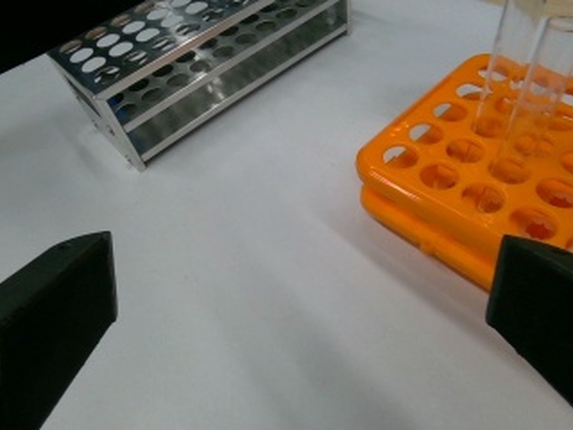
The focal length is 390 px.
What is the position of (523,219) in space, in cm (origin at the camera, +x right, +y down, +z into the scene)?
(10.4, 0.2, 17.7)

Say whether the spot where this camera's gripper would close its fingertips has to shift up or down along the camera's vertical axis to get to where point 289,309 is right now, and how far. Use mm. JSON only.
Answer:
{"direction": "down", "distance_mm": 45}

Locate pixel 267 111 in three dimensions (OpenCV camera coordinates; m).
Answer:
(-0.016, -0.087, 0.327)

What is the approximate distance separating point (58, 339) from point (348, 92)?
0.301 m

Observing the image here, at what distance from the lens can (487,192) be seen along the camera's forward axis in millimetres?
189

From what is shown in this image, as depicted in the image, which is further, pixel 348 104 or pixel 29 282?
pixel 348 104

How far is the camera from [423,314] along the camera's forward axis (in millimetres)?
203

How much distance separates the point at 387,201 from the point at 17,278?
0.184 meters

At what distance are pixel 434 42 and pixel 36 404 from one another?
0.385 metres

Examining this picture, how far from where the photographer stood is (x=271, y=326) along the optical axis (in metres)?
0.210

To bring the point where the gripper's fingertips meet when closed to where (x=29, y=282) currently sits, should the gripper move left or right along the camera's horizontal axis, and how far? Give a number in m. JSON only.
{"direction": "left", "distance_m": 0.048}

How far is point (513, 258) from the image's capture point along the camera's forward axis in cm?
8.7

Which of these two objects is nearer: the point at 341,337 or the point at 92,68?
the point at 341,337

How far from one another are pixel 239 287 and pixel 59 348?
0.525ft

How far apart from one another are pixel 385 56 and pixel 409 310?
24.0cm

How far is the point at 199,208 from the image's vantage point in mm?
271

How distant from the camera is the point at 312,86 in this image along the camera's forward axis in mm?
338

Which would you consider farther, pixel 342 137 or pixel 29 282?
pixel 342 137

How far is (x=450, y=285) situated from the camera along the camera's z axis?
210 mm

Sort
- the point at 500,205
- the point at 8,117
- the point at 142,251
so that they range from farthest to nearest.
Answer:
1. the point at 8,117
2. the point at 142,251
3. the point at 500,205

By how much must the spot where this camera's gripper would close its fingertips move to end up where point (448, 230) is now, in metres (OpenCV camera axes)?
(0.074, 0.001, 0.075)

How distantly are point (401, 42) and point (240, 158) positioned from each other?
0.191 meters

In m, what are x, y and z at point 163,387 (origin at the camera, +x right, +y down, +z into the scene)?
(-0.064, 0.090, 0.198)

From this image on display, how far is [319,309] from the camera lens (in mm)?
213

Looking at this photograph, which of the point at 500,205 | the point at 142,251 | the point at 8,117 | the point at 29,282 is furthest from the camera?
the point at 8,117

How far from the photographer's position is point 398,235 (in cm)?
23.4

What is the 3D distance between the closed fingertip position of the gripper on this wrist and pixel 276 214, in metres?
0.146
